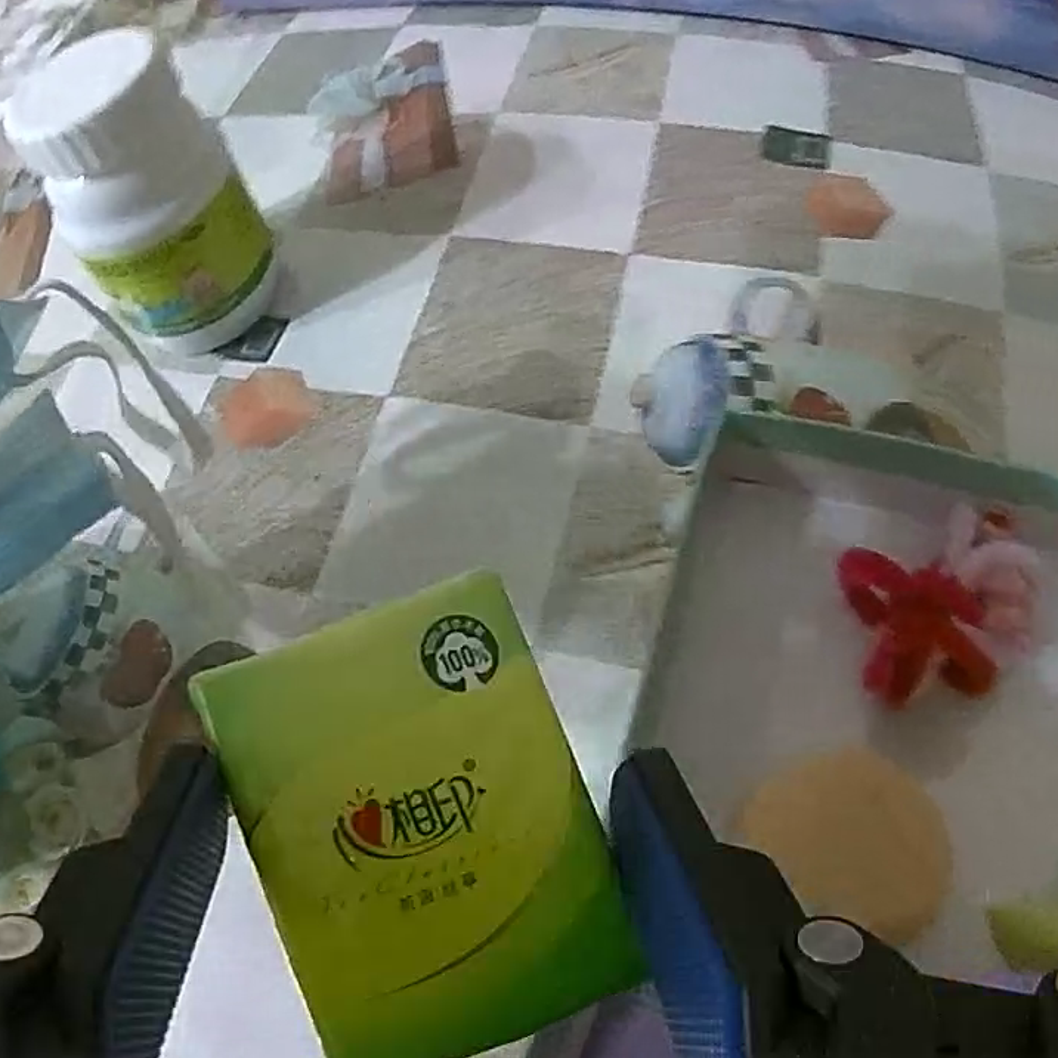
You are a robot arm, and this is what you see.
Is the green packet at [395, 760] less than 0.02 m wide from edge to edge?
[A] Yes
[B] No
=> B
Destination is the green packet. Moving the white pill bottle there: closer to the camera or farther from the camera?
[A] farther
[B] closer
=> B
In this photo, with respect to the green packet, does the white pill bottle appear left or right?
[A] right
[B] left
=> B
